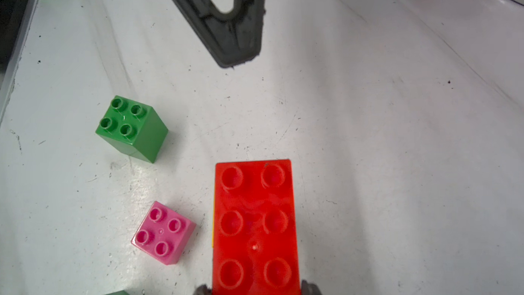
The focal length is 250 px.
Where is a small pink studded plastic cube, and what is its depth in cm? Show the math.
Position in the image: (164, 233)
Endpoints: (142, 222), (184, 246)
Size in the image = sqrt((184 - 142)**2 + (246 - 222)**2) = 48 px
True size ~ 3.4 cm
Distance from the camera = focal length * true size / size in the image = 250 * 3.4 / 48 = 17.7 cm
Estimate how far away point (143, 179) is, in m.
0.212
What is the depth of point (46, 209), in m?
0.204
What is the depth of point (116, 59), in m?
0.253
